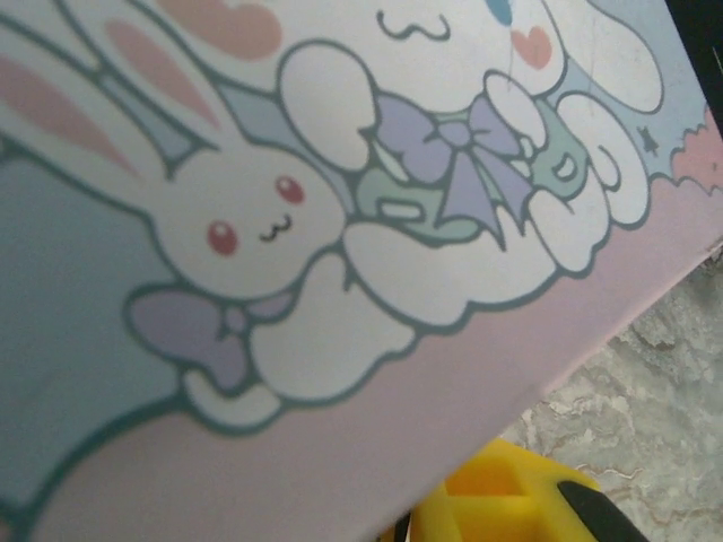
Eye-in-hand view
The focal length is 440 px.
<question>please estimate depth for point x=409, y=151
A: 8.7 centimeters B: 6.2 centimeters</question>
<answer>B</answer>
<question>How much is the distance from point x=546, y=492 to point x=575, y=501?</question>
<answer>0.4 centimeters.</answer>
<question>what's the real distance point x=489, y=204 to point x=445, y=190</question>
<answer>0.8 centimeters.</answer>
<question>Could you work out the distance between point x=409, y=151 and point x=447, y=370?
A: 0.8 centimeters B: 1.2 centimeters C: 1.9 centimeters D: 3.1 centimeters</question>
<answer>D</answer>
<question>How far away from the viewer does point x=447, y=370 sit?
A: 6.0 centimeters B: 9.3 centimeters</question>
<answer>A</answer>
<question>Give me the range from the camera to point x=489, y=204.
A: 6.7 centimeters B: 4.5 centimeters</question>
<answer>A</answer>
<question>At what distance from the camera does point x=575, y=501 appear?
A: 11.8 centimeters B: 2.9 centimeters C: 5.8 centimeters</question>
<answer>C</answer>
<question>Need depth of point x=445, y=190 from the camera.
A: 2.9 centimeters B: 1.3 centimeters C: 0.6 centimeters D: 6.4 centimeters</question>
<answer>D</answer>
